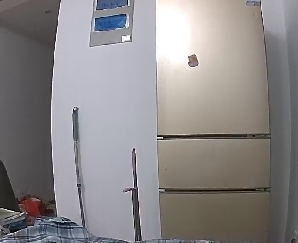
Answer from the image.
### how far away is the surface at (264, 172) from the camera in this shot
Roughly is fine.
1.1 meters

### Depth-wise, the surface at (270, 212) or the surface at (45, 91): which comes first?
the surface at (270, 212)

### Please tell me the depth of the surface at (45, 161) as seen from the camera. Roughly is fine.
3.6 meters

### How far off is the surface at (69, 4) from whoever took this picture? Roughly is fine.
2.0 meters

### I want to know how far the surface at (293, 176) is from the camera. Roughly is fine.
1.5 meters

### what is distance of the surface at (281, 81) to the camera
Roughly is fine.
1.6 meters

